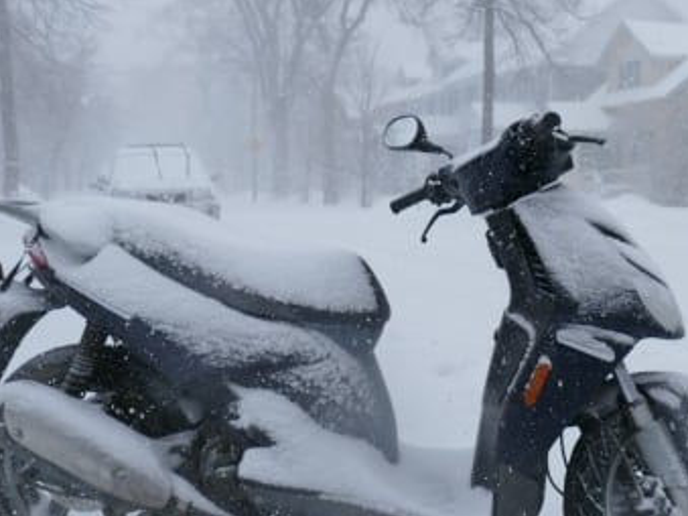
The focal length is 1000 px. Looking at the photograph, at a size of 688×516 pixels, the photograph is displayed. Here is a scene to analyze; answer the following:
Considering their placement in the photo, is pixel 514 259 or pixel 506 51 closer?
pixel 514 259

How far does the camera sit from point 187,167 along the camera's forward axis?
20.3 metres

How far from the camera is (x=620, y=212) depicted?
2388 cm

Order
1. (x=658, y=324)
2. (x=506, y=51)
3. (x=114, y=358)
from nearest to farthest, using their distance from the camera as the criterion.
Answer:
(x=658, y=324) → (x=114, y=358) → (x=506, y=51)

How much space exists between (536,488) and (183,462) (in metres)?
1.10

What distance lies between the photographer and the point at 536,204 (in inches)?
123

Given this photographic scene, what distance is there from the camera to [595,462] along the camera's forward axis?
293 cm

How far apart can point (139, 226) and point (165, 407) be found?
1.99 ft

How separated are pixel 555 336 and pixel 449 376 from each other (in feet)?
11.2

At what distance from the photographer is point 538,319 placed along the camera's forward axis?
118 inches

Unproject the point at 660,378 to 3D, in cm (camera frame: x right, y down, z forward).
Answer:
(97, 37, 298)

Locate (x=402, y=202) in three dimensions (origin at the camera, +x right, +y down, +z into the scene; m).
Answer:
(0.20, -0.19, 3.39)

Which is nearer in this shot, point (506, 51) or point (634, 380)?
point (634, 380)

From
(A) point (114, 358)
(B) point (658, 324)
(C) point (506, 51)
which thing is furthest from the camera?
(C) point (506, 51)

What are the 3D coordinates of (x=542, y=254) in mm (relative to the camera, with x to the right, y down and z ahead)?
(602, -8, 2987)

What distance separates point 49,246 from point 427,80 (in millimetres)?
61705

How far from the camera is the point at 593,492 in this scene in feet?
9.52

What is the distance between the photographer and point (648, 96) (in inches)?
1575

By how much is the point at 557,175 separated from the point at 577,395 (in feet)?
2.28

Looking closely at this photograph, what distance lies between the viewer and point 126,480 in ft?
9.79

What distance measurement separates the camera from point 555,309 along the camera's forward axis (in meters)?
2.94

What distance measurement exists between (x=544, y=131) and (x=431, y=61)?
195 ft

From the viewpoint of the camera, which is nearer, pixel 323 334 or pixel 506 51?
pixel 323 334
